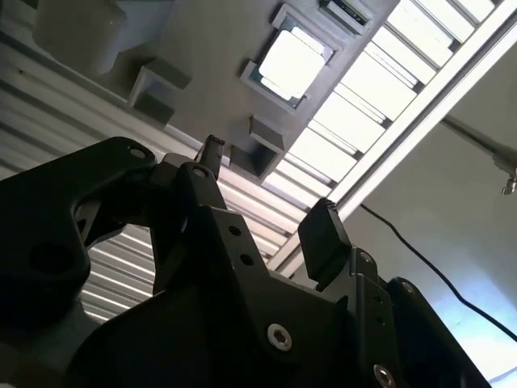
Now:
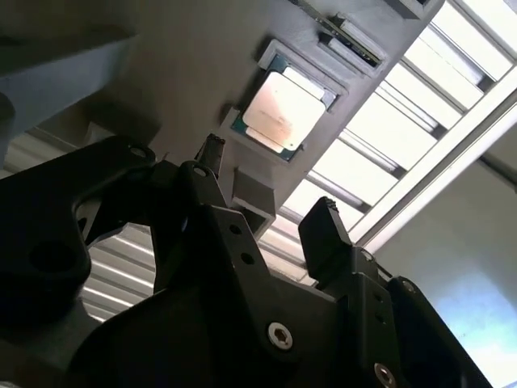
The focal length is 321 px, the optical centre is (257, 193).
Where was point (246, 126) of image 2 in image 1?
[262, 76]
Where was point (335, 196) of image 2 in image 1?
[333, 144]
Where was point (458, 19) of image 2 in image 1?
out of view
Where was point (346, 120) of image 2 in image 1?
[341, 73]
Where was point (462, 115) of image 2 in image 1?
[436, 72]
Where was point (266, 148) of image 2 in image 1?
[277, 96]
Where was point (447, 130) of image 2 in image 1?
[425, 85]
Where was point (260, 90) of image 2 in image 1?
[273, 46]
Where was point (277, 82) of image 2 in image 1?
[286, 40]
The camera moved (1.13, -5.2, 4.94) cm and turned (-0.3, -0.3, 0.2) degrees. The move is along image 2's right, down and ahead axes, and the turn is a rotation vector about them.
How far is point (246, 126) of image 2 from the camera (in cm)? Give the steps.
In image 1: (262, 76)
Lens distortion: small
Without the rotation = (262, 76) rotated by (0.3, 0.3, -0.2) degrees = (263, 74)
Parallax in y = 74 - 126 = -52 px
Pixels from centre = 74 - 193 = -119 px
Depth = (focal length * move down - pixels from centre * move ahead) / parallax = (321 * (-5.2) - (-119) * 4.94) / (-52) = (-1669.2 - (-587.86)) / (-52) = -1081.34 / (-52) = 20.8 cm
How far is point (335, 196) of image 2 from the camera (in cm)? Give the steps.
In image 1: (333, 144)
Lens distortion: small
Without the rotation = (333, 144) rotated by (0.3, 0.3, -0.2) degrees = (335, 142)
Parallax in y = 142 - 196 = -54 px
Pixels from centre = 142 - 193 = -51 px
Depth = (focal length * move down - pixels from centre * move ahead) / parallax = (321 * (-5.2) - (-51) * 4.94) / (-54) = (-1669.2 - (-251.94)) / (-54) = -1417.26 / (-54) = 26.2 cm
